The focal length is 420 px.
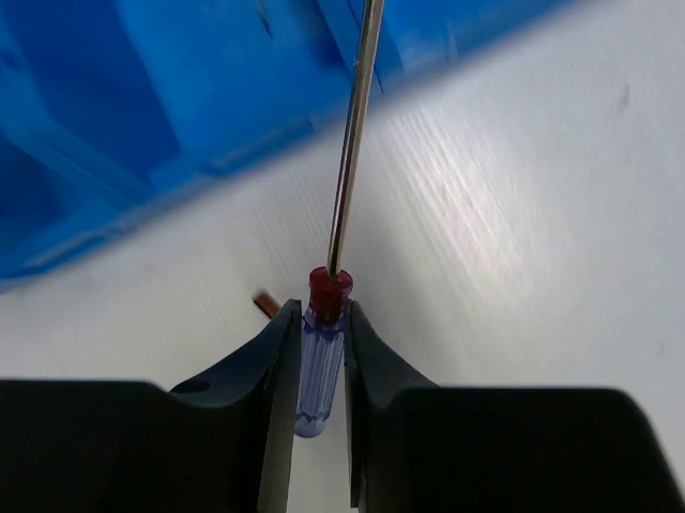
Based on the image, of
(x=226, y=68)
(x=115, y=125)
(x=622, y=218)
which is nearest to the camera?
(x=115, y=125)

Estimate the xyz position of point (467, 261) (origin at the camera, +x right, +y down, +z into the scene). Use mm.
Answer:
(78, -1, 263)

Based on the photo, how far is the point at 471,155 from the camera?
0.842ft

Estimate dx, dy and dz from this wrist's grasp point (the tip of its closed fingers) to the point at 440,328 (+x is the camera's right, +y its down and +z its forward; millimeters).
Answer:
(69, 26, 121)

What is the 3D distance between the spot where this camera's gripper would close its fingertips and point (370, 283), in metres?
0.13

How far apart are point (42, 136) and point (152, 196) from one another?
0.195ft

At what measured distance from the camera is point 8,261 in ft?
0.85

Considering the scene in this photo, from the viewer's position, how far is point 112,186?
222 mm

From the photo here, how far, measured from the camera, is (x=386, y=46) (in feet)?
0.65

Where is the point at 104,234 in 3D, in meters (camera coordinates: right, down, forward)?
(-0.153, -0.018, 0.268)

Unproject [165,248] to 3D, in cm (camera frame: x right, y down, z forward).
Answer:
(-12.8, -1.0, 30.1)

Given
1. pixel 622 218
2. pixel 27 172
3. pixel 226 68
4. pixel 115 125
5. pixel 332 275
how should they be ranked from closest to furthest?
pixel 332 275 → pixel 115 125 → pixel 622 218 → pixel 226 68 → pixel 27 172

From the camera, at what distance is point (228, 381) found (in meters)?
0.08

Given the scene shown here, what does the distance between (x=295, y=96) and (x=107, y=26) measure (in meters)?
0.12

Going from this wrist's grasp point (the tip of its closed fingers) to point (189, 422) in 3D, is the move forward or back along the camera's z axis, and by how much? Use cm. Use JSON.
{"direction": "back", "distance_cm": 10.6}

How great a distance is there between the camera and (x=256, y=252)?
0.29 meters

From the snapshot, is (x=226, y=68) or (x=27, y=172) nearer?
(x=226, y=68)

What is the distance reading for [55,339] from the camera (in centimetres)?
32.6

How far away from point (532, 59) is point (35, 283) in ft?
1.27

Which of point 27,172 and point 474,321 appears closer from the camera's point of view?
point 474,321

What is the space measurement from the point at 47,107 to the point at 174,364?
191 millimetres

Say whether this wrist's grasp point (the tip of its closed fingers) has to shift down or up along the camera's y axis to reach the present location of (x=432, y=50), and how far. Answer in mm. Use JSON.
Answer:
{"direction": "up", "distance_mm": 123}

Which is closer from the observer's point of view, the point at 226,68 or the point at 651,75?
the point at 651,75

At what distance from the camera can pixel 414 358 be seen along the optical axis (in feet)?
0.90

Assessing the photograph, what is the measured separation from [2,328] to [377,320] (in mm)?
303

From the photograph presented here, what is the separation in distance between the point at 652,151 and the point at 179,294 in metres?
0.32

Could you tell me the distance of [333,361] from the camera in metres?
0.16
